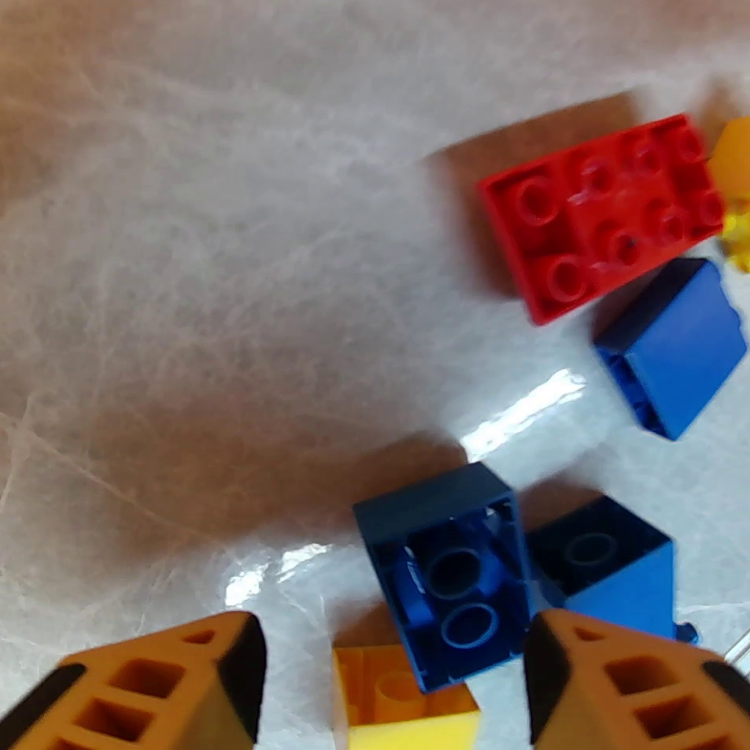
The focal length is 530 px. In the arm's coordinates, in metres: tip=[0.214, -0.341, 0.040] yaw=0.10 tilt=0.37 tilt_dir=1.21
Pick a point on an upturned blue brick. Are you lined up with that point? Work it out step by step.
Upturned blue brick: at (452, 574)
Where the gripper would land: (331, 541)
Offset right in the picture ≈ 0.024 m
Offset up in the picture ≈ -0.001 m
Picture right, in the arm's axes = (cos(yaw), sin(yaw)) = (cos(0.10), sin(0.10)) = (0.995, 0.100)
Picture up, in the arm's axes = (-sin(yaw), cos(yaw)) = (-0.100, 0.995)
Move = offset right × picture right + offset up × picture up = 0.024 × (0.995, 0.100) + (-0.001) × (-0.100, 0.995) = (0.024, 0.001) m
Target = tip + move = (0.214, -0.341) + (0.024, 0.001) = (0.238, -0.340) m
Length of the move = √(0.024² + 0.001²) = 0.024 m
Lined up (within 0.02 m)? 0.024 ≥ 0.02, so no
